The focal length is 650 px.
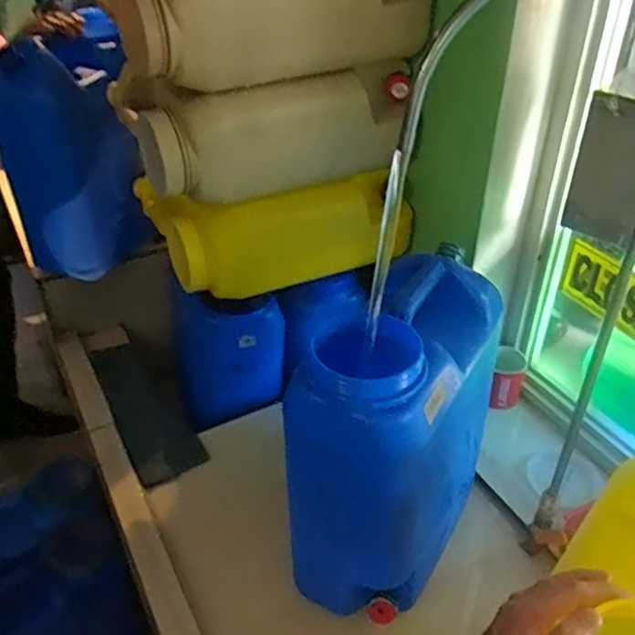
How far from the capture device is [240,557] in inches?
40.34

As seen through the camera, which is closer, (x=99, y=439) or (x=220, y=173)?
(x=220, y=173)

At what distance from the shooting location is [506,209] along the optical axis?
3.373 feet

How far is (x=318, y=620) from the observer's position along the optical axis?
99.5 centimetres

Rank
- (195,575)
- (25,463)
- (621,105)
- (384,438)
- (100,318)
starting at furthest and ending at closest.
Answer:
(25,463) > (100,318) > (195,575) > (621,105) > (384,438)

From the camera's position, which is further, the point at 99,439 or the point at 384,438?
the point at 99,439

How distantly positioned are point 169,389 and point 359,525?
0.655 meters

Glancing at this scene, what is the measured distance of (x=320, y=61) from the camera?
97.3 cm

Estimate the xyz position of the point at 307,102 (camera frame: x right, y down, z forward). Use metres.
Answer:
(-0.016, -0.318, 0.960)

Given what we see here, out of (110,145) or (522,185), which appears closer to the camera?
(522,185)

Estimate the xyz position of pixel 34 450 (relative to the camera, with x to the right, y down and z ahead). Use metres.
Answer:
(-0.855, 0.401, 1.956)

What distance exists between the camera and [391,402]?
0.632 m

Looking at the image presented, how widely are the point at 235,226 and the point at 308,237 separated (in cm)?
12.9

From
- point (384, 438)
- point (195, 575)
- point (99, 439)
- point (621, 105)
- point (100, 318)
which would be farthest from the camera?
point (100, 318)

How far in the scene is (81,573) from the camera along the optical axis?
1214 mm

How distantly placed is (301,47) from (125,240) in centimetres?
51.7

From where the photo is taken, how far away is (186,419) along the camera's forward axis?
1275 millimetres

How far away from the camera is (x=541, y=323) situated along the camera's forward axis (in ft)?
3.889

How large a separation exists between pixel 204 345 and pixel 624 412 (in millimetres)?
804

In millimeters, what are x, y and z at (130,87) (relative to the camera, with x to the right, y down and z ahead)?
(-306, -375, 1056)

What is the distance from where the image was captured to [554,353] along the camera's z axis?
130.3cm

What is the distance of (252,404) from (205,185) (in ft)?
1.346

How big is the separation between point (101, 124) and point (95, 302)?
0.342 metres
